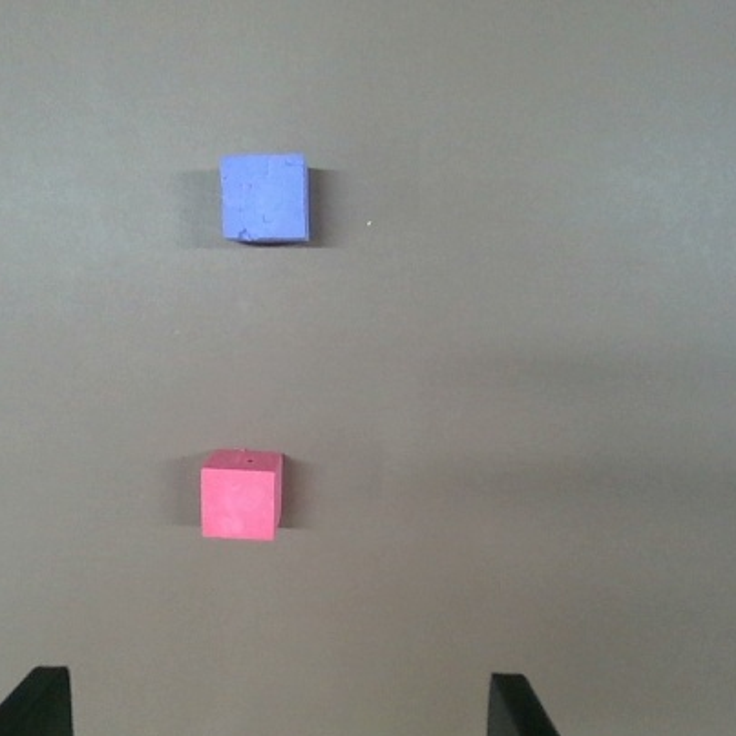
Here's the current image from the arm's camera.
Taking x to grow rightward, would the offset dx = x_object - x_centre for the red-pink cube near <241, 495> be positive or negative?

negative

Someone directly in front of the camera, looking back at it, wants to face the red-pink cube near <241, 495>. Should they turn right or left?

right

